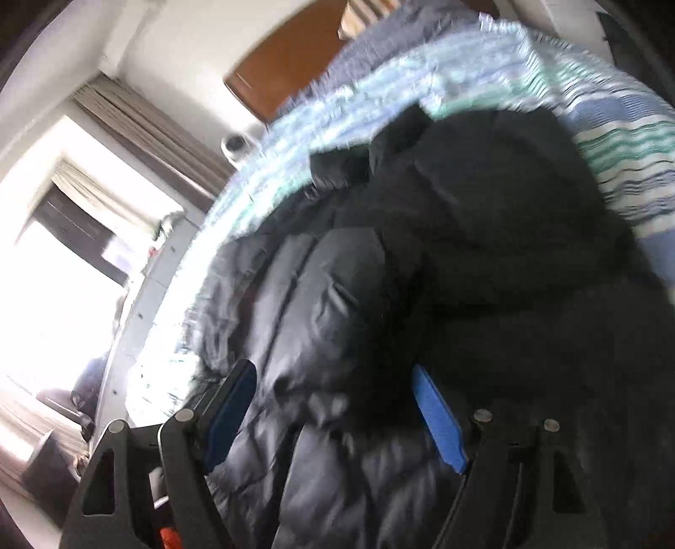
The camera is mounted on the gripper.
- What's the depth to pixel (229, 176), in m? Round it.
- 2.21 metres
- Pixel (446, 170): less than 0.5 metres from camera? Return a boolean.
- true
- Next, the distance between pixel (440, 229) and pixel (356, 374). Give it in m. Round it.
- 0.13 metres
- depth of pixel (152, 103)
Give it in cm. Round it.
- 149 centimetres
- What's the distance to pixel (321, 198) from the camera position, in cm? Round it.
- 35 centimetres
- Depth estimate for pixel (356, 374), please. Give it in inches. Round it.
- 4 inches
